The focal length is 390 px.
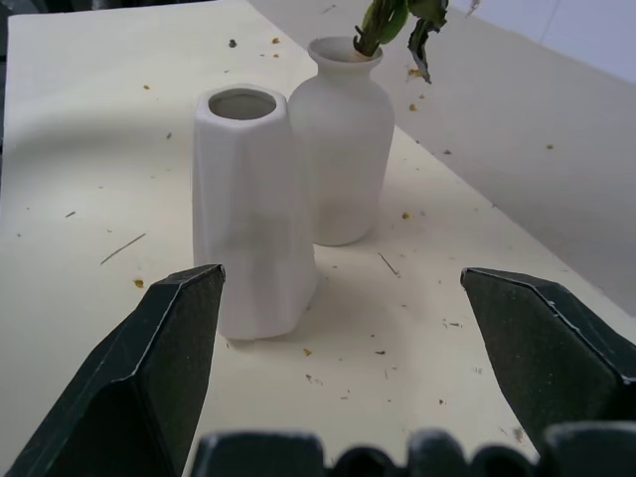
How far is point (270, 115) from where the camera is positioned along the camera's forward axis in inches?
6.54

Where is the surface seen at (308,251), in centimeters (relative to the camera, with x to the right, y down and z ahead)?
(-0.3, 0.8, 23.3)

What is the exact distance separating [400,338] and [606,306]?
15.9cm

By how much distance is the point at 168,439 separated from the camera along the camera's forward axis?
0.214 ft

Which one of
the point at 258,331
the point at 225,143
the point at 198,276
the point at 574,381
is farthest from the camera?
the point at 258,331

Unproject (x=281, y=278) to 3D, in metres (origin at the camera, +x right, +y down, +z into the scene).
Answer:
(-0.017, 0.022, 0.215)

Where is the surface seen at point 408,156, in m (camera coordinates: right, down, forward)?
(0.098, -0.084, 0.404)

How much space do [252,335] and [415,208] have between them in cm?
18.8

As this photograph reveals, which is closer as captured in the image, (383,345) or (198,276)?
(198,276)

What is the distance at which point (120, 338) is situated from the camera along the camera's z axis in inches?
2.52

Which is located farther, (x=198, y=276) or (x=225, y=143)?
(x=225, y=143)

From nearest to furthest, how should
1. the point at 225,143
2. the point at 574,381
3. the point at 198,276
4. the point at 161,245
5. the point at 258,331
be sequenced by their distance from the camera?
1. the point at 574,381
2. the point at 198,276
3. the point at 225,143
4. the point at 258,331
5. the point at 161,245

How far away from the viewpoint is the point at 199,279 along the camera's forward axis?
0.284 ft

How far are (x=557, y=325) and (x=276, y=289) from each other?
163 mm

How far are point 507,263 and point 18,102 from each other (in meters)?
0.537

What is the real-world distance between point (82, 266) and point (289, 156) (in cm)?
19.3

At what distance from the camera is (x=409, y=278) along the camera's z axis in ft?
0.953

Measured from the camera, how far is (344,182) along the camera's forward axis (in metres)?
0.265

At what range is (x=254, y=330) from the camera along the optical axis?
0.769 ft

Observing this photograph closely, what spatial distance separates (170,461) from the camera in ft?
0.213

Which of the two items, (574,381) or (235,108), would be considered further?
(235,108)

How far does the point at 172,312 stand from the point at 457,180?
1.180 ft

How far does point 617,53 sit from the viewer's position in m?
0.546
